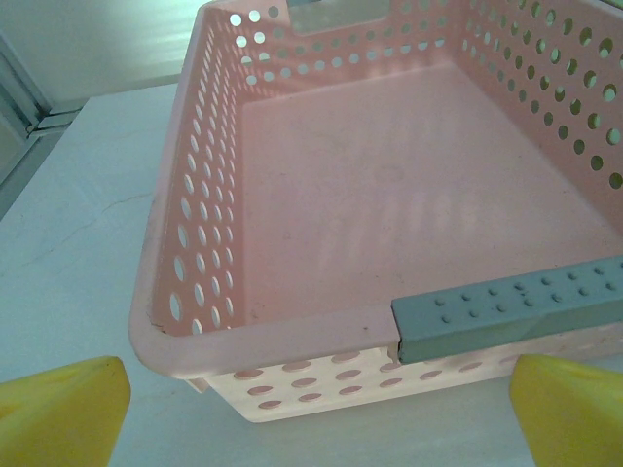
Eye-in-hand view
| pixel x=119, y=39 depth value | 39.7 cm |
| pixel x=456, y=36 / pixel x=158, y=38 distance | 29.5 cm |
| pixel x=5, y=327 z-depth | 20.9 cm |
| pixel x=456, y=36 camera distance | 31.3 cm |
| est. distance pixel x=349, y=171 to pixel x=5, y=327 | 21.9 cm |
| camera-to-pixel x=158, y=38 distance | 39.7 cm |
